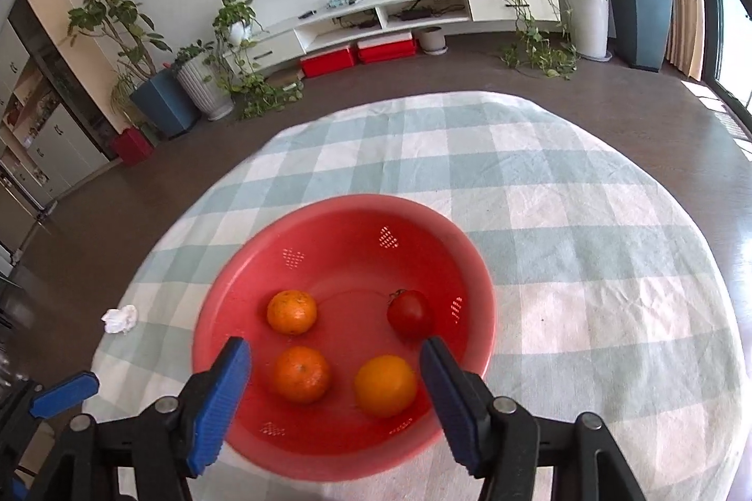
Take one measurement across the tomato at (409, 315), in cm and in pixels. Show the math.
Actual span: about 2.8 cm
Opposite edges: (392, 328), (427, 304)
Span in pixels = sqrt((427 - 392)^2 + (328 - 304)^2) = 42 px
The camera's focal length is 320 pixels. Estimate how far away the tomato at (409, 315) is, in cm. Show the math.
Distance = focal length * actual span / span in pixels = 320 * 2.8 / 42 = 21.3 cm
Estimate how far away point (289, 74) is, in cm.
190.9
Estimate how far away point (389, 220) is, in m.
0.230
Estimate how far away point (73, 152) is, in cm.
261.6
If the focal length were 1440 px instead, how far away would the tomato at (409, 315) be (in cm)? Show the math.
Distance = focal length * actual span / span in pixels = 1440 * 2.8 / 42 = 96.0 cm
